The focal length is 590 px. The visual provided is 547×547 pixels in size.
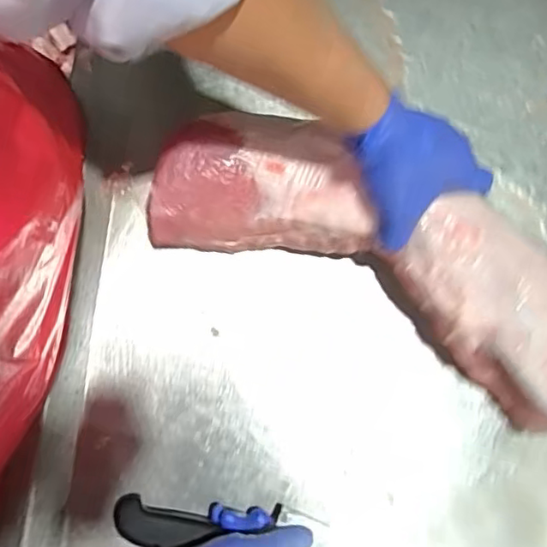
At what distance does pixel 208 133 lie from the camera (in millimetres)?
489

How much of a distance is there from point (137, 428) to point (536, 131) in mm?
461

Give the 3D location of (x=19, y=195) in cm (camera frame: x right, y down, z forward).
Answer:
(-13.7, -4.2, 31.1)

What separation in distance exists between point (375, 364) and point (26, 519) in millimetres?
320

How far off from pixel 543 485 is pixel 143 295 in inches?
15.16

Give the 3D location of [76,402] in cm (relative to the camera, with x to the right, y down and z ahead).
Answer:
(-16.9, 11.0, 50.4)

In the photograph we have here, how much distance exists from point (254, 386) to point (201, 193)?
0.174 meters

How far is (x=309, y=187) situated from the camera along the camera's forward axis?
1.580 ft

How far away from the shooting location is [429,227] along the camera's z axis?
470mm

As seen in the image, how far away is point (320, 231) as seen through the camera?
49.4cm

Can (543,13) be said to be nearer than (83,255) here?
No

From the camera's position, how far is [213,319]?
0.531m

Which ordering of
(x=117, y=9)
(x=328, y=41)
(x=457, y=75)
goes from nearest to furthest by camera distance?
(x=117, y=9)
(x=328, y=41)
(x=457, y=75)

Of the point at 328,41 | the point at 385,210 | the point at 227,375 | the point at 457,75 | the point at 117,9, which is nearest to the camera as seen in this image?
the point at 117,9

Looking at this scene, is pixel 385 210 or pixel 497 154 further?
pixel 497 154

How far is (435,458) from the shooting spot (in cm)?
52.5

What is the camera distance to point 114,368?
0.512 m

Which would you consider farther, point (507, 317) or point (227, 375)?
point (227, 375)

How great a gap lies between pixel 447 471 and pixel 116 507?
0.928ft

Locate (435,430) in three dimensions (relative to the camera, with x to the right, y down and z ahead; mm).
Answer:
(142, 137, 528)

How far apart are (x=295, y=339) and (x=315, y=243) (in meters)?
0.091

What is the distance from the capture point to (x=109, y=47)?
1.028 feet

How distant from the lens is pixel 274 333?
532 mm
